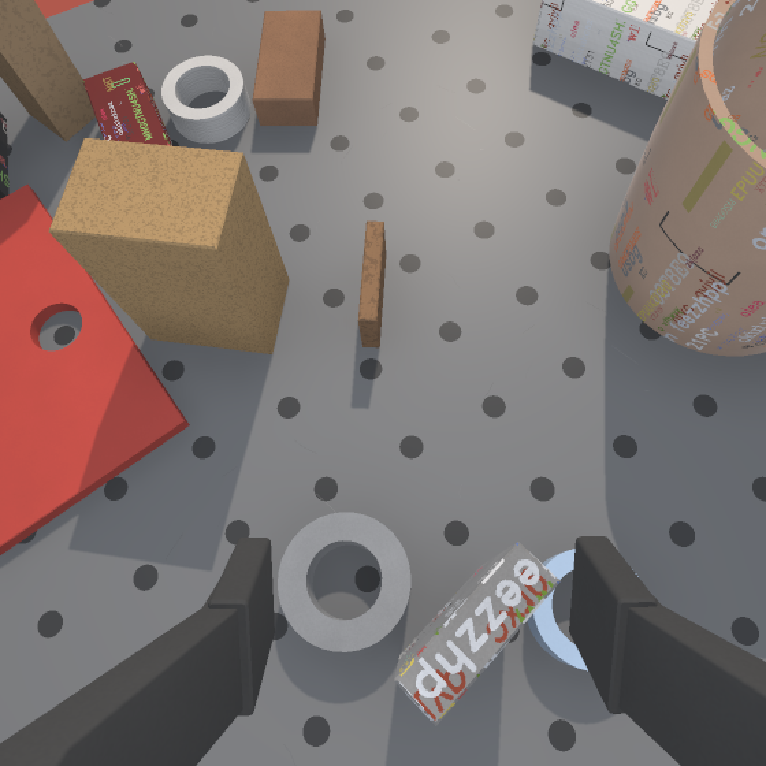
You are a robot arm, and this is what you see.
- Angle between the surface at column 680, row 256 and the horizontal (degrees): 88
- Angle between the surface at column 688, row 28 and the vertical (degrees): 90
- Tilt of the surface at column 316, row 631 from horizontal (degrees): 0
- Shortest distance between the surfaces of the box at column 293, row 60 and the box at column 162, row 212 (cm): 10.0
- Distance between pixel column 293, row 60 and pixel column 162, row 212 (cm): 18.0
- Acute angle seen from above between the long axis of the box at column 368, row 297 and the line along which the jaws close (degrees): 86
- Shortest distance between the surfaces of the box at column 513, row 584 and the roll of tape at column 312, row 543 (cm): 0.9
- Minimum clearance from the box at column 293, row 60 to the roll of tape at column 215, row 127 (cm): 0.7
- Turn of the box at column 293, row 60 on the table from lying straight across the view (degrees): 88
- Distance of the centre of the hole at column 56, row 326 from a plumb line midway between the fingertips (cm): 22.6
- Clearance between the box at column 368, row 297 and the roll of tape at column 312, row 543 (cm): 8.6
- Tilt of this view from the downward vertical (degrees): 20
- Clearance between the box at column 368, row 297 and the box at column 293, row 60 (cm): 9.4
